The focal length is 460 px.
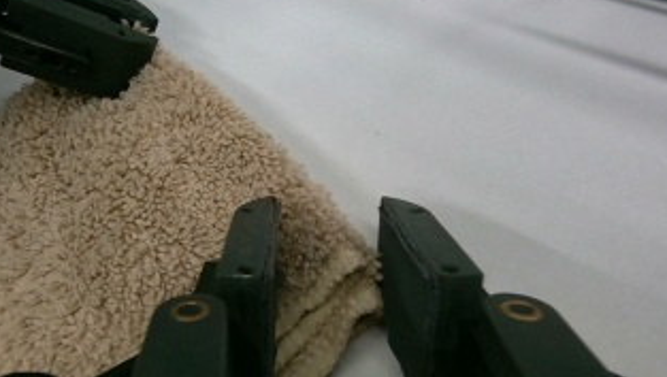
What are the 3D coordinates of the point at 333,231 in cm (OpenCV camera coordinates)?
(0.0, 0.9, 9.7)

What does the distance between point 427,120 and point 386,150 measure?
1.4 centimetres

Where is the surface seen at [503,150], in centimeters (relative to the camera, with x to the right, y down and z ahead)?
(4.4, -1.0, 12.5)

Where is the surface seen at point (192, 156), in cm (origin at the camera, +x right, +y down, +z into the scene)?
(-3.7, -0.8, 11.8)

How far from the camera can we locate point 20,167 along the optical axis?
0.13 m

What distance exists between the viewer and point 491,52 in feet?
0.46

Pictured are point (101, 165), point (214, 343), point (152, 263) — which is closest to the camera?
point (214, 343)

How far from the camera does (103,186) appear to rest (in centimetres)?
11.6

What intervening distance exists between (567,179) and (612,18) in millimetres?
55

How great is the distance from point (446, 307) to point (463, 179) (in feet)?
0.20

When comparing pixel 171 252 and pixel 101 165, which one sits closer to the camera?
pixel 171 252

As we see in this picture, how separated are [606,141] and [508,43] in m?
0.04

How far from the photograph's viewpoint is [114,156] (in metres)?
0.12

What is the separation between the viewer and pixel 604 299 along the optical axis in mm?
104

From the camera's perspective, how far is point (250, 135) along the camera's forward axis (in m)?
0.12

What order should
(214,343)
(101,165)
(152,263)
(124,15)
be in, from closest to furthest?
(214,343)
(152,263)
(101,165)
(124,15)

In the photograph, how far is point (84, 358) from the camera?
3.51 inches

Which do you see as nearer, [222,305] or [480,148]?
[222,305]

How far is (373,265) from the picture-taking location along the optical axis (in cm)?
9.4

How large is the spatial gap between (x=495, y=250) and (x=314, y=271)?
0.152 ft

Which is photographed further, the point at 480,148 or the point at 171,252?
the point at 480,148

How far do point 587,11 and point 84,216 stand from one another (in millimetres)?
150

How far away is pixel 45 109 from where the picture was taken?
13.7 cm
